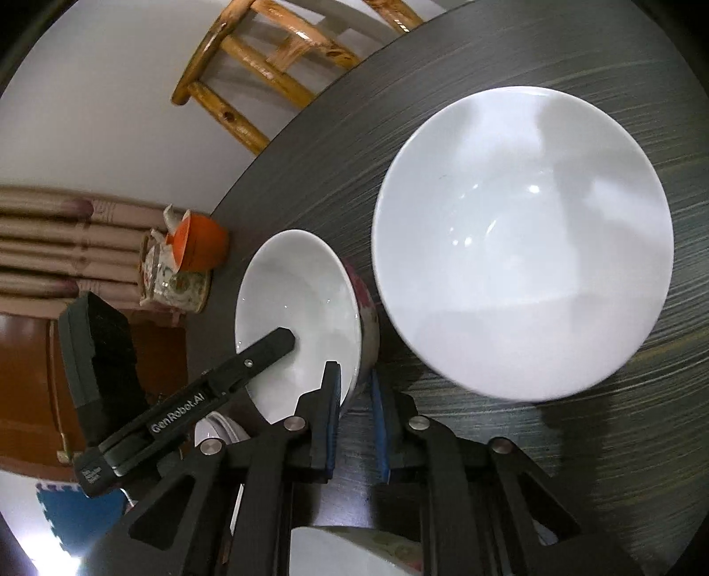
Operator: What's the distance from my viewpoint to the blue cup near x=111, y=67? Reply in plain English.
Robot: I'd need a view that shows the blue cup, and this one doesn't.
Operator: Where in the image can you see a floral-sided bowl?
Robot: x=306, y=310
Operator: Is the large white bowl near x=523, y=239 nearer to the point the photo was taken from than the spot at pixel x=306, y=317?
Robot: yes
